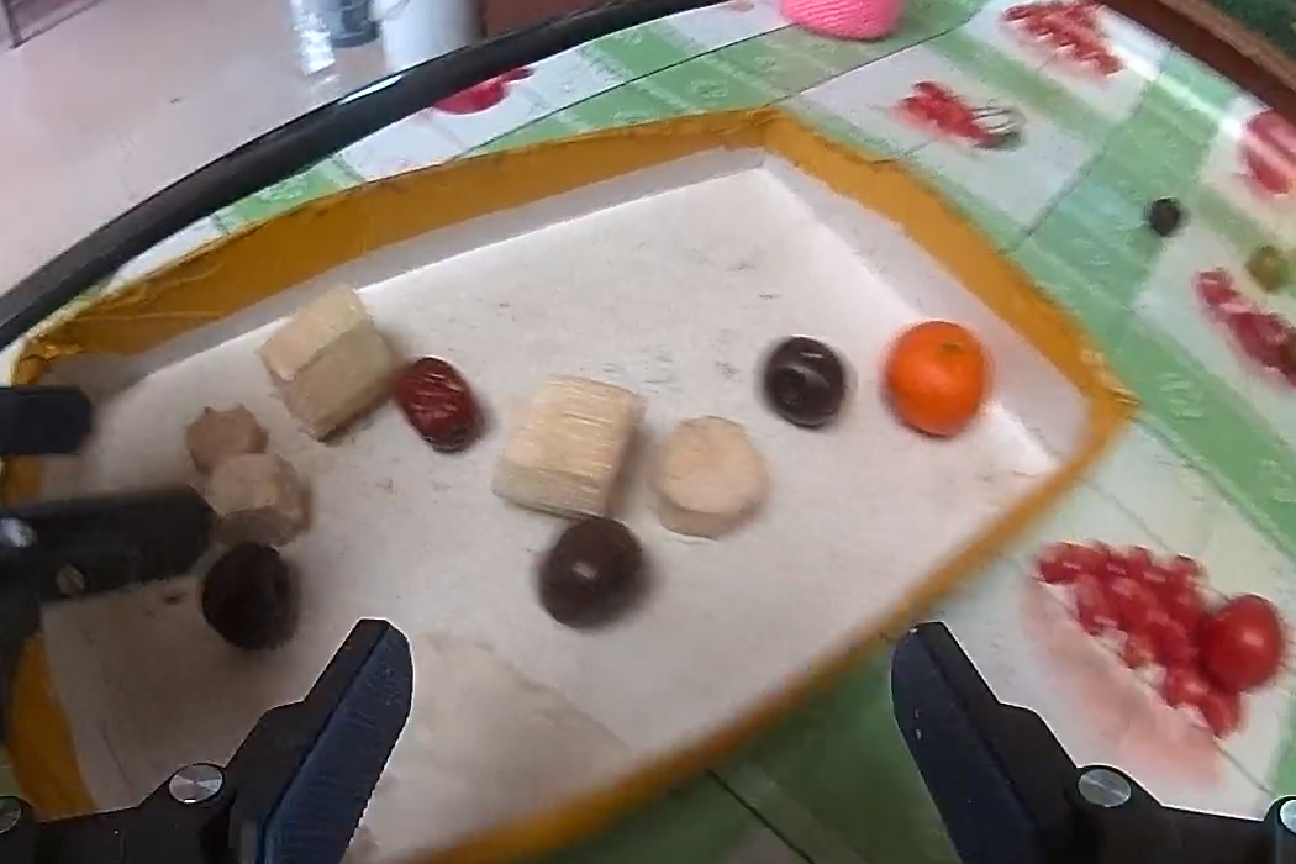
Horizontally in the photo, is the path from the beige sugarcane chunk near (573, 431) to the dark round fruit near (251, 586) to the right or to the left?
left
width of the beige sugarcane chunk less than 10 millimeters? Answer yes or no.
No
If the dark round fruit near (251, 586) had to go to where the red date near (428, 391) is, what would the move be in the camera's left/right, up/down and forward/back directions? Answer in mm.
35 right, 48 up, 42 forward
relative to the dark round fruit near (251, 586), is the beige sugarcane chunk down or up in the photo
up
